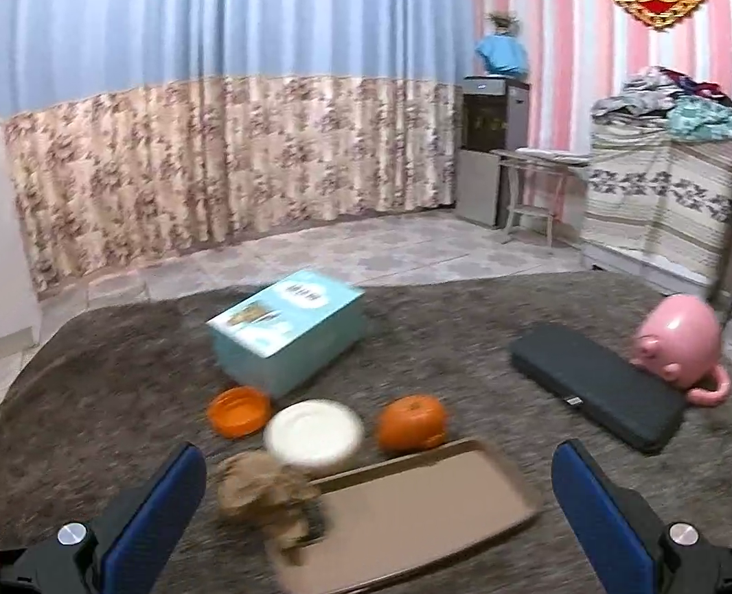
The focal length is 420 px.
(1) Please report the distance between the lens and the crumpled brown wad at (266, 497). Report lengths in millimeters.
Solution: 183
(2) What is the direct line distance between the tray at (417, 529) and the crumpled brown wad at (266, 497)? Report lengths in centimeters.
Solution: 8.1
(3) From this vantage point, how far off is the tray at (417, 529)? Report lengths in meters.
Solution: 0.199
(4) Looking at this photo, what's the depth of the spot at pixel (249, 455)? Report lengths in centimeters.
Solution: 19.7
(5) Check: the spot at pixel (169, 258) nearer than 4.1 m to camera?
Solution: yes
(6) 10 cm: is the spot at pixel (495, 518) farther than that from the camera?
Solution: yes
